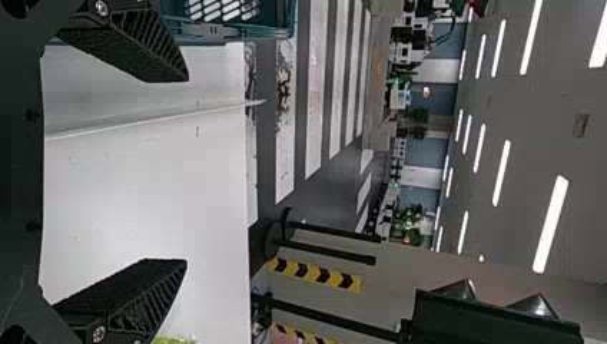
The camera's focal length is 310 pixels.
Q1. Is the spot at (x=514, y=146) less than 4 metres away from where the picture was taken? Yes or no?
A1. No.

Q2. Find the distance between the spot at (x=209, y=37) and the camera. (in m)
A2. 0.26 metres.

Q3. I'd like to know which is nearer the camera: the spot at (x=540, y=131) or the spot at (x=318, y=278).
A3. The spot at (x=318, y=278).

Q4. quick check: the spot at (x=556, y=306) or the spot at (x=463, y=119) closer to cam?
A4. The spot at (x=556, y=306).

